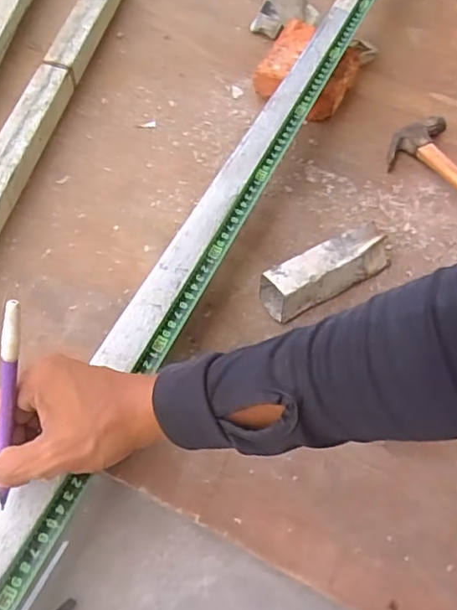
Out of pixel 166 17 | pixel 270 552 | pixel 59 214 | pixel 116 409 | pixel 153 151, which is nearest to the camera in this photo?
pixel 116 409

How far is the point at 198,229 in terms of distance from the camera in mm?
524

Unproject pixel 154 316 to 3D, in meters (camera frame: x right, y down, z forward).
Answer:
(-0.063, 0.009, 0.488)

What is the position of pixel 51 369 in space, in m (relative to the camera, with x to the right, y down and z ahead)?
(-0.116, 0.042, 0.379)

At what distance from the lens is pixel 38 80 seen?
63.4 cm

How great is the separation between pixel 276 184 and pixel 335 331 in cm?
34.8

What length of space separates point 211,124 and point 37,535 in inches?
19.05

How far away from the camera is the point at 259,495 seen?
0.479 m

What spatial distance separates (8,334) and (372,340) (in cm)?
21.5

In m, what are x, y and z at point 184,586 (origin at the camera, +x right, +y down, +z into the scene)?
(-0.035, 0.214, 0.470)

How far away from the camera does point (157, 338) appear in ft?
1.582

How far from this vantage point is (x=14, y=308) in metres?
0.349

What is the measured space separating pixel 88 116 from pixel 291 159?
25.1cm

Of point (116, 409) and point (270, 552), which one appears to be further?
point (270, 552)

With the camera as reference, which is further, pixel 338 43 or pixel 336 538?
pixel 338 43

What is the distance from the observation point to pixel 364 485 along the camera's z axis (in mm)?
495

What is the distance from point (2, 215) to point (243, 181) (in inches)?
9.41

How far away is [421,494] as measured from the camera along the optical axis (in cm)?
49.8

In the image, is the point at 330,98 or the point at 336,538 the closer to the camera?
the point at 336,538

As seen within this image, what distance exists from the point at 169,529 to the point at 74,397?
6.99 inches

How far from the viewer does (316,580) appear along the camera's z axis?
1.487 ft

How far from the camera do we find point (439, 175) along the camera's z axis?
0.679 metres

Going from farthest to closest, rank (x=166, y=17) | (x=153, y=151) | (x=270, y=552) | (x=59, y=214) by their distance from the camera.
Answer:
(x=166, y=17) → (x=153, y=151) → (x=59, y=214) → (x=270, y=552)
